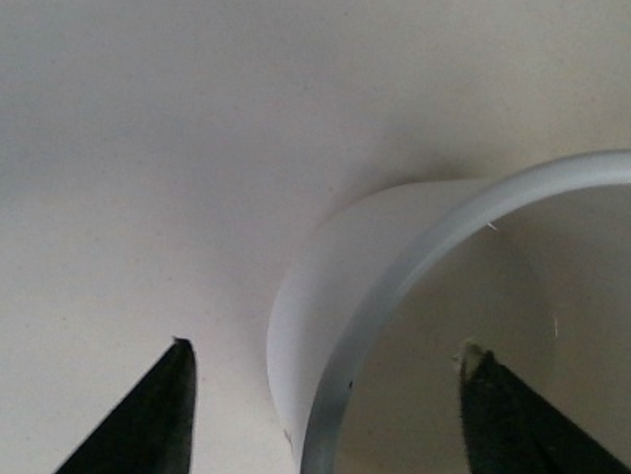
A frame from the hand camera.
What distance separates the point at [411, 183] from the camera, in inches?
6.7 inches.

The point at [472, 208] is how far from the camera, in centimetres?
8.6 centimetres.

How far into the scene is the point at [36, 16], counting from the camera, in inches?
6.0 inches.

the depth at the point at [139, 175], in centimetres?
15.8 centimetres.

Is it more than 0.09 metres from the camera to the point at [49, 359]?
Yes.

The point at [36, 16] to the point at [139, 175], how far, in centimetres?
4.7 centimetres.

